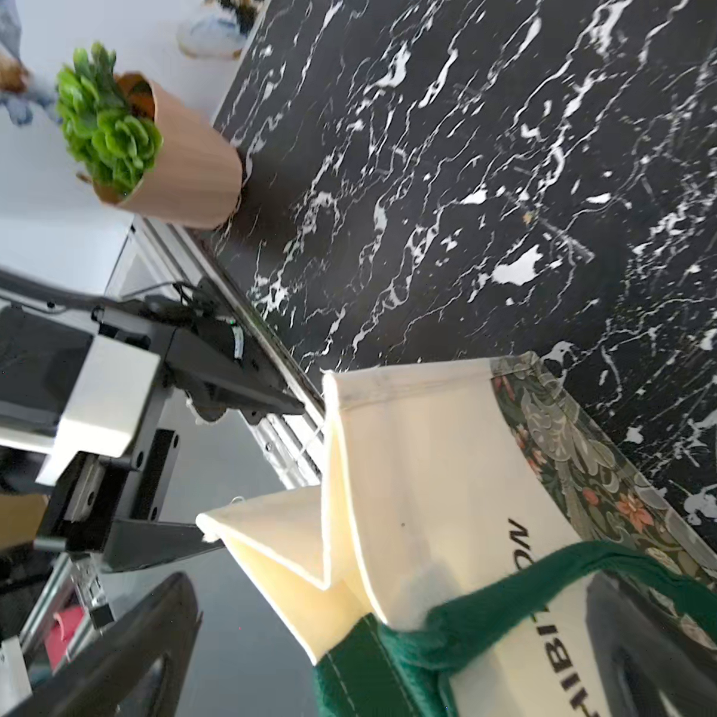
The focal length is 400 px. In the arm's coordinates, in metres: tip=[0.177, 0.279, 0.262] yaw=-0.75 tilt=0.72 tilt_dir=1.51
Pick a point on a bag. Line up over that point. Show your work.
Bag: at (423, 569)
Going straight down, the gripper lands at: (495, 506)
Offset right in the picture ≈ -0.010 m
Offset up in the picture ≈ -0.010 m
Picture right, in the arm's axes = (cos(yaw), sin(yaw)) = (cos(-0.75), sin(-0.75)) = (0.732, -0.682)
Picture up, in the arm's axes = (-sin(yaw), cos(yaw)) = (0.682, 0.732)
Move = offset right × picture right + offset up × picture up = -0.010 × (0.732, -0.682) + (-0.010) × (0.682, 0.732) = (-0.014, 0.000) m
New position = tip + move = (0.177, 0.279) + (-0.014, 0.000) = (0.163, 0.279) m
Length of the move = √((-0.014)² + 0.000²) = 0.014 m
Lined up already (within 0.02 m)? 0.014 < 0.02, so yes
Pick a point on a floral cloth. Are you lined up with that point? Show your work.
Floral cloth: at (603, 494)
Going straight down, the gripper lands at: (495, 506)
Offset right in the picture ≈ 0.036 m
Offset up in the picture ≈ -0.014 m (as if seen from straight overhead; perspective puts the point's pixel above the landing spot)
Picture right, in the arm's axes = (cos(yaw), sin(yaw)) = (cos(-0.75), sin(-0.75)) = (0.732, -0.682)
Picture up, in the arm's axes = (-sin(yaw), cos(yaw)) = (0.682, 0.732)
Move = offset right × picture right + offset up × picture up = 0.036 × (0.732, -0.682) + (-0.014) × (0.682, 0.732) = (0.017, -0.035) m
New position = tip + move = (0.177, 0.279) + (0.017, -0.035) = (0.194, 0.244) m
Length of the move = √(0.017² + (-0.035)²) = 0.039 m
Lined up (within 0.02 m)? 0.039 ≥ 0.02, so no
